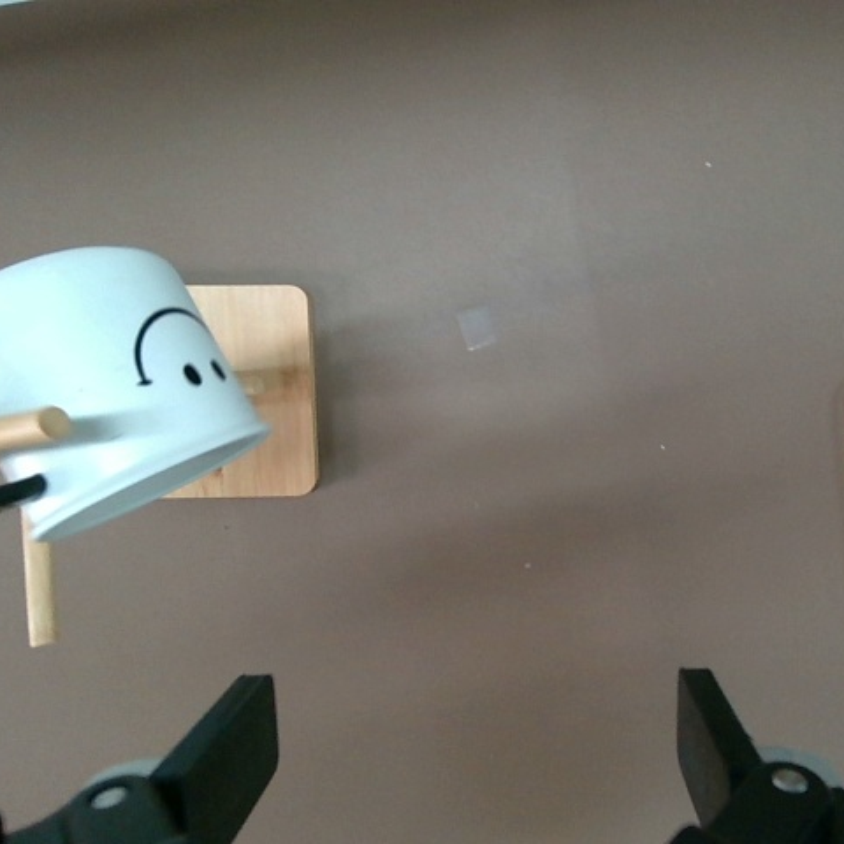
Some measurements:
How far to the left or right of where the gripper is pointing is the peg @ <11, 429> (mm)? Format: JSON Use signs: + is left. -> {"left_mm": 138}
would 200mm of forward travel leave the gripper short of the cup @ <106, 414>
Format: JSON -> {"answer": false}
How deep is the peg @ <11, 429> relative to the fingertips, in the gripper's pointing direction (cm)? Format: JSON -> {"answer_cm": 3.6}
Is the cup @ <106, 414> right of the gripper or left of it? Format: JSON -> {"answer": "left"}
